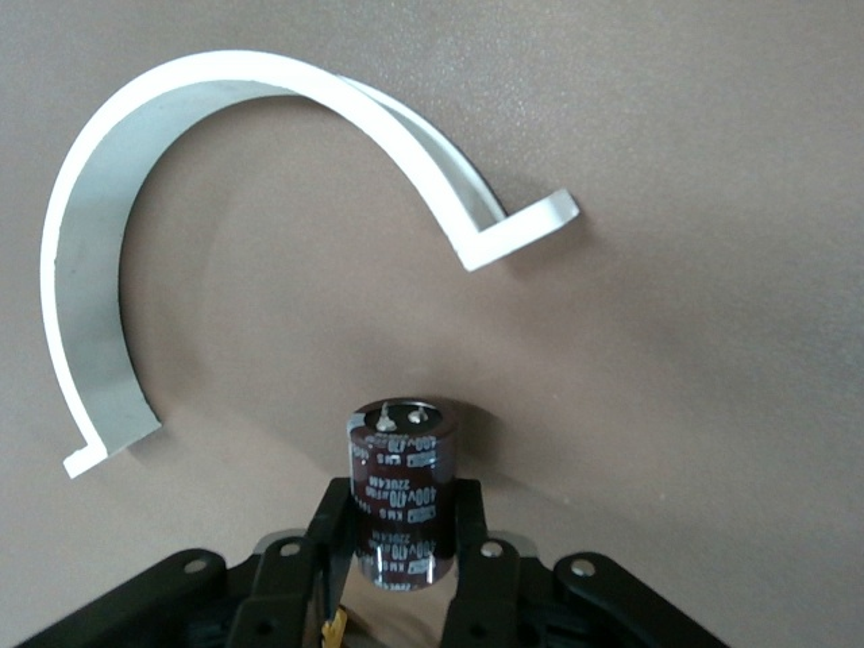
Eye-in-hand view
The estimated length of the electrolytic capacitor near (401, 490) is 5.2 cm.
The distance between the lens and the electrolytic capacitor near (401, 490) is 13.4 cm.
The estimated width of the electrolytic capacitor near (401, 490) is 2.7 cm.
